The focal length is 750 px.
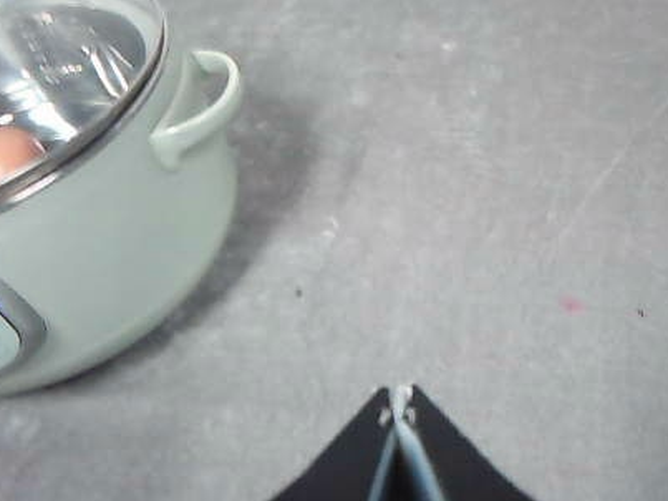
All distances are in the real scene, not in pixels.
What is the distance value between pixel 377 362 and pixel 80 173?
0.176 metres

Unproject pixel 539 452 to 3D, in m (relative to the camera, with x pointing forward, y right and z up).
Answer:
(0.351, 0.099, -0.097)

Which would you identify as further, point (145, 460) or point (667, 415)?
point (145, 460)

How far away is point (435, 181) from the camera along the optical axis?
48.5cm

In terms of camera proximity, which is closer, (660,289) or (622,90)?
(660,289)

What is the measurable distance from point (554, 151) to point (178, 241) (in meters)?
0.245

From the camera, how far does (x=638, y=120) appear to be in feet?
1.578

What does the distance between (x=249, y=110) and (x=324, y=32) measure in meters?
0.104

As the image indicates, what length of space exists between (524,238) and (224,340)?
0.611ft

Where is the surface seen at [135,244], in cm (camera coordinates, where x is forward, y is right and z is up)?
(38.7, -10.0, 0.3)

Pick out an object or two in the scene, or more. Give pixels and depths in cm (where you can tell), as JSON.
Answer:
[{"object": "reddish-brown egg", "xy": [7, 160]}, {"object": "lid", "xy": [40, 65], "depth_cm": 49.7}, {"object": "pot", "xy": [73, 248], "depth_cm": 36.6}]

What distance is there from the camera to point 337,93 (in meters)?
0.565

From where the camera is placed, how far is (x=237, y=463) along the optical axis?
1.258 ft

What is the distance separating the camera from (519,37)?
565 mm

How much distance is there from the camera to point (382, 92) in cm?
55.6

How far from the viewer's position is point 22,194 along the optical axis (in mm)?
341

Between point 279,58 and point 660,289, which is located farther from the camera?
point 279,58

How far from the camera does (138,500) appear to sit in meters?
0.382
